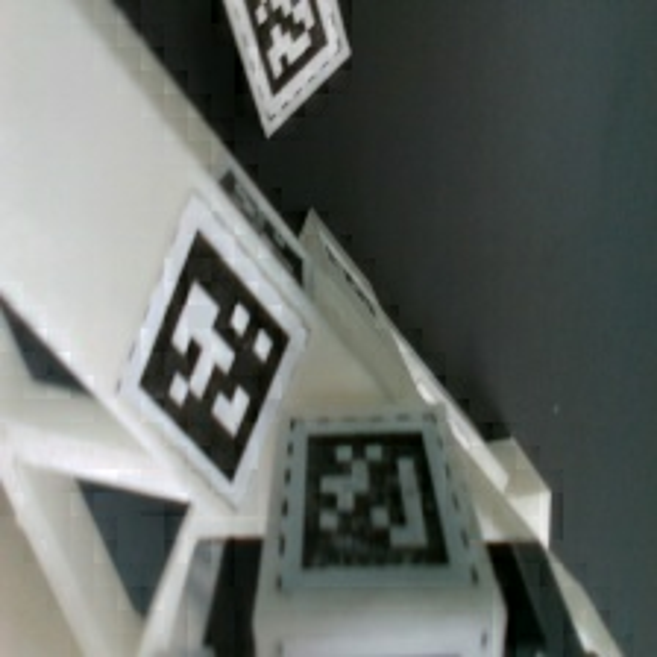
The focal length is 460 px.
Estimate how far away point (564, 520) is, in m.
0.215
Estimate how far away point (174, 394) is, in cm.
9.7
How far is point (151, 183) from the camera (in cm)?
9.3
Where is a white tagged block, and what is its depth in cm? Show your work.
Location: (288, 48)
Edge pixels: (247, 67), (346, 38)
Size in pixels = sqrt((346 - 247)^2 + (67 - 38)^2) = 103 px
Physical size: about 3.1 cm
Depth = focal length * physical size / size in pixels = 460 * 3.1 / 103 = 13.8 cm
